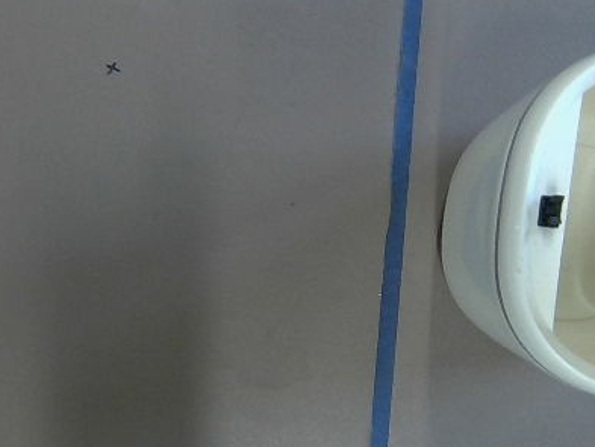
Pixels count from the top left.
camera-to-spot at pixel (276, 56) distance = 0.40 metres
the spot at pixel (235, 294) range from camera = 0.40 metres
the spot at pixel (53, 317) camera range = 0.39 metres
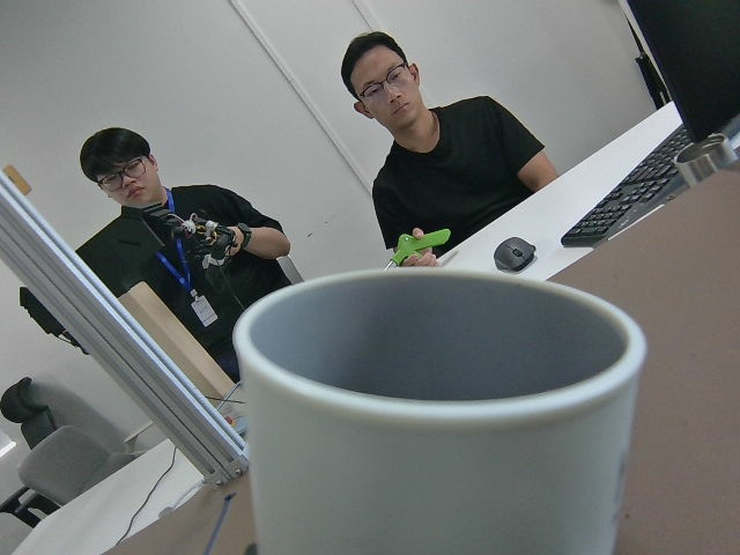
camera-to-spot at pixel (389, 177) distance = 1.52 metres
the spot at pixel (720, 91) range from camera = 0.58 metres
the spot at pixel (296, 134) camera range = 2.41 metres
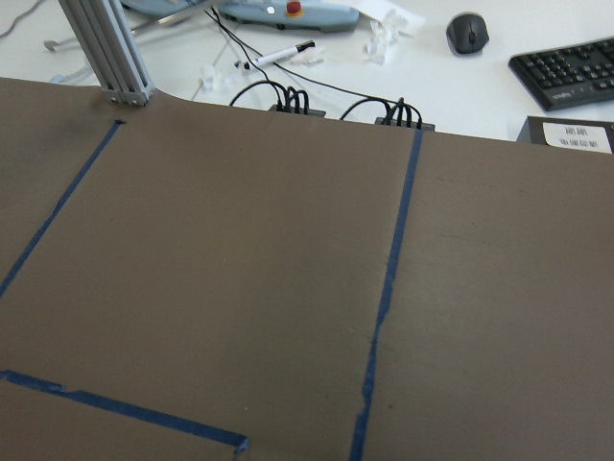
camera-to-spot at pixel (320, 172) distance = 0.53 metres
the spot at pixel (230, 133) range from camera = 0.58 metres
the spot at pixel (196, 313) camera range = 0.44 metres
